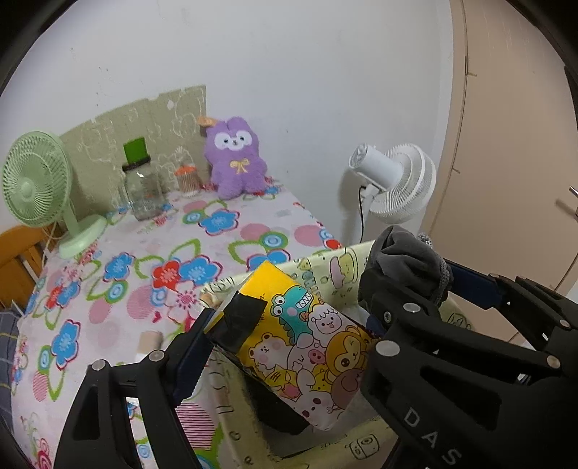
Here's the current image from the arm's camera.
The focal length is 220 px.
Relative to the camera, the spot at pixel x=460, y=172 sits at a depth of 77.4 cm.
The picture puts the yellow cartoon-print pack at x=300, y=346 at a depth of 8.8 cm.
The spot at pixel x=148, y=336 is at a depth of 20.7 cm.
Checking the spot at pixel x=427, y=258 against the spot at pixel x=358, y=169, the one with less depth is the spot at pixel x=427, y=258.
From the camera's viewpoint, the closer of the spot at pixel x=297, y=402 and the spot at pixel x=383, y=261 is the spot at pixel x=297, y=402.
